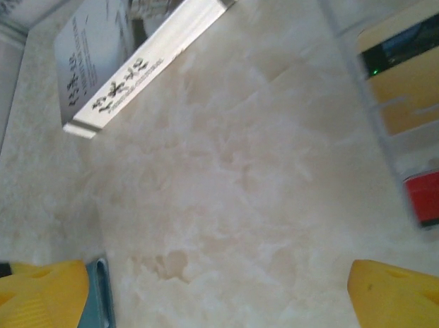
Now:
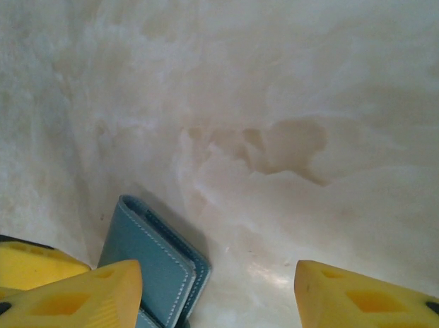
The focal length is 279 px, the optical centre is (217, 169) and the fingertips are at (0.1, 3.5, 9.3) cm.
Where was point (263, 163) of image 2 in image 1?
[164, 274]
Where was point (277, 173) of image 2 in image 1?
[170, 279]
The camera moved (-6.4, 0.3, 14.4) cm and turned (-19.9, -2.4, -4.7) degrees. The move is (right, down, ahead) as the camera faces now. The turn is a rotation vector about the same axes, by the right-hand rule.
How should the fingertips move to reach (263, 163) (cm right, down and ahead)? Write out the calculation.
Match in image 1: (164, 274)
Lens distortion: small
Without the rotation = (164, 274) rotated by (19.9, 2.4, 4.7) degrees = (175, 168)
Disparity in x = 175 − 263 = -88 px
Pixels from centre = 175 − 217 = -42 px
Depth = (focal length × move right − pixels from centre × move ahead) / disparity = (279 × (-6.4) − (-42) × 14.4) / (-88) = (-1785.6 − (-604.8)) / (-88) = -1180.8 / (-88) = 13.4 cm
Right of the camera = (x − centre x) × depth / focal length = (263 − 217) × 13.4 / 279 = 2.2 cm
Down from the camera = (y − centre y) × depth / focal length = (163 − 169) × 13.4 / 279 = -0.3 cm
From the fingertips = (right, down, depth) − fingertips = (2.2, -0.3, 13.4) − (0.1, 3.5, 9.3) = (2.1, -3.8, 4.1) cm
Is that point where the fingertips would close? no
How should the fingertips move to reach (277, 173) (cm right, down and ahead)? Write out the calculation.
Match in image 1: (170, 279)
Lens distortion: small
Without the rotation = (170, 279) rotated by (19.9, 2.4, 4.7) degrees = (180, 173)
Disparity in x = 180 − 277 = -97 px
Pixels from centre = 180 − 217 = -37 px
Depth = (focal length × move right − pixels from centre × move ahead) / disparity = (279 × (-6.4) − (-37) × 14.4) / (-97) = (-1785.6 − (-532.8)) / (-97) = -1252.8 / (-97) = 12.9 cm
Right of the camera = (x − centre x) × depth / focal length = (277 − 217) × 12.9 / 279 = 2.8 cm
Down from the camera = (y − centre y) × depth / focal length = (173 − 169) × 12.9 / 279 = 0.2 cm
From the fingertips = (right, down, depth) − fingertips = (2.8, 0.2, 12.9) − (0.1, 3.5, 9.3) = (2.7, -3.3, 3.6) cm
Is that point where the fingertips would close? no
